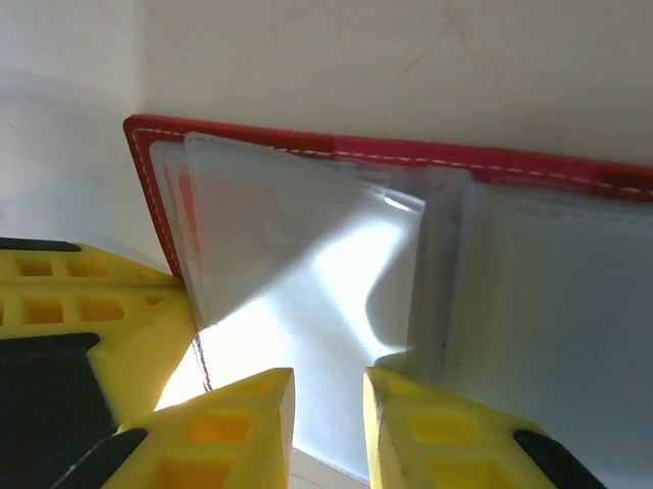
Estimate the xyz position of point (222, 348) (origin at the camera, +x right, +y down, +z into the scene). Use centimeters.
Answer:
(-3.2, 3.3, 12.5)

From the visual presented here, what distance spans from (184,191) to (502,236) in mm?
73

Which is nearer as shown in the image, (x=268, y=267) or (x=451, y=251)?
(x=451, y=251)

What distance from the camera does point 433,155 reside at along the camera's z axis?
68 millimetres

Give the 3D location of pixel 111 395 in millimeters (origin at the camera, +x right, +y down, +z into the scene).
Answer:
(-49, 35, 92)

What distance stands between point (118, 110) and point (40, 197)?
71 mm

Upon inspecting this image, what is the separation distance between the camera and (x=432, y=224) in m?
0.070

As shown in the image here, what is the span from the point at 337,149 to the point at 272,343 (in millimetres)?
59

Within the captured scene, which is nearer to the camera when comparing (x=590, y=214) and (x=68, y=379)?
(x=590, y=214)

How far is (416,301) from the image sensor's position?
0.261ft

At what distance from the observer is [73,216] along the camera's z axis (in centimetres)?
14.2

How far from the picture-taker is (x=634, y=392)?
2.71 inches

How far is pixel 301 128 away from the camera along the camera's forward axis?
0.260ft

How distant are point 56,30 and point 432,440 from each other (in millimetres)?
128

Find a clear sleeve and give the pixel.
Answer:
(307, 256)

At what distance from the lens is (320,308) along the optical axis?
0.309ft

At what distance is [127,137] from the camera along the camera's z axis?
10.4cm

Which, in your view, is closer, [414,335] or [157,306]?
[414,335]
